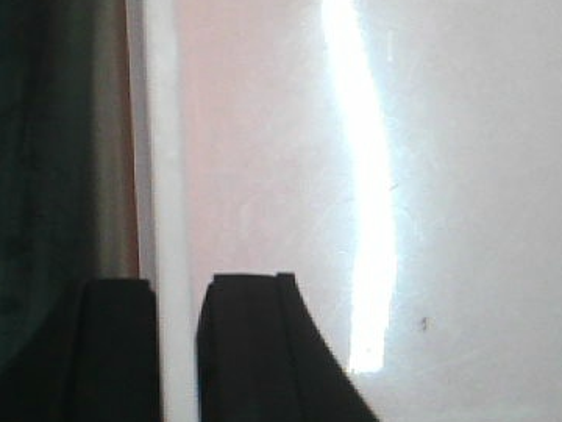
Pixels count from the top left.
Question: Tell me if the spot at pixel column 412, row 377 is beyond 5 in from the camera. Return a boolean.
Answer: true

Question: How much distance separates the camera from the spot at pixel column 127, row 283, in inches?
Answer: approximately 4.0 in

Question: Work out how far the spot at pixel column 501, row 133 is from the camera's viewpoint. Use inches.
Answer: approximately 8.5 in

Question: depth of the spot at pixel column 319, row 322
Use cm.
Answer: approximately 19.9 cm

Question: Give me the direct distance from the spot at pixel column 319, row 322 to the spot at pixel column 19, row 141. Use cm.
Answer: approximately 9.9 cm

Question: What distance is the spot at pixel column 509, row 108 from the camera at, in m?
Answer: approximately 0.217 m

